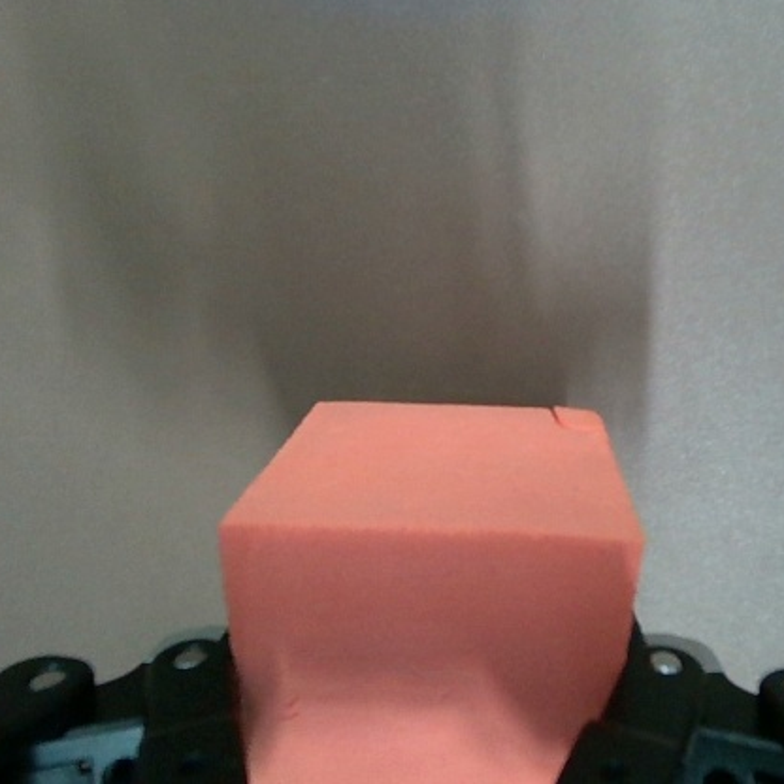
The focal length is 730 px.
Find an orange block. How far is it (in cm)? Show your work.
Position in the image: (432, 562)
Edges: (227, 593), (634, 593)
Span in pixels = 634 - 227 = 407 px
Actual span ≈ 6.1 cm
Distance from the camera = focal length * actual span / span in pixels = 730 * 6.1 / 407 = 10.9 cm
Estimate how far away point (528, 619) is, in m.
0.109
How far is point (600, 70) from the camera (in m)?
0.163
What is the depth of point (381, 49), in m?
0.166
